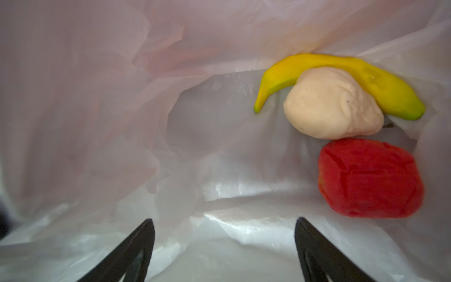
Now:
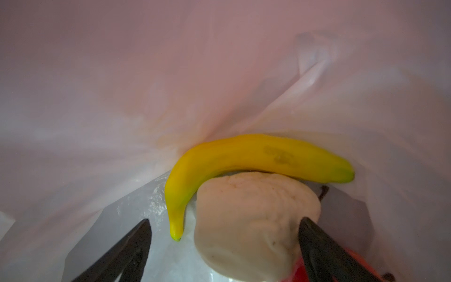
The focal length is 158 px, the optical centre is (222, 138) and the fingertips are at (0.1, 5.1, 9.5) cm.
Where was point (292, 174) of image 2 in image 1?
[376, 95]
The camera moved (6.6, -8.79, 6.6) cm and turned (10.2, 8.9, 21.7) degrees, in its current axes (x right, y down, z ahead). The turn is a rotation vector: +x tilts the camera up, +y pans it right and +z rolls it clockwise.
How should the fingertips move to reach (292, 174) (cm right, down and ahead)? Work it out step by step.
Match in image 1: (376, 95)
Lens distortion: small
With the camera's turn undone = (376, 95) rotated by (-10.2, -8.9, -21.7) degrees = (311, 86)
Disparity in y = 86 - 174 = -88 px
Pixels from centre = 86 - 138 = -52 px
Depth = (focal length · move down - pixels from centre · move ahead) / disparity = (158 · (-8.79) - (-52) · 6.6) / (-88) = (-1388.82 - (-343.2)) / (-88) = -1045.62 / (-88) = 11.9 cm
Right of the camera ≈ 5.2 cm
Down from the camera ≈ 2.5 cm
Offset = (right, down, depth) - fingertips = (5.2, 2.5, 11.9) - (0.1, 5.1, 9.5) = (5.1, -2.6, 2.4) cm
Would closing now pinch that exact spot? no
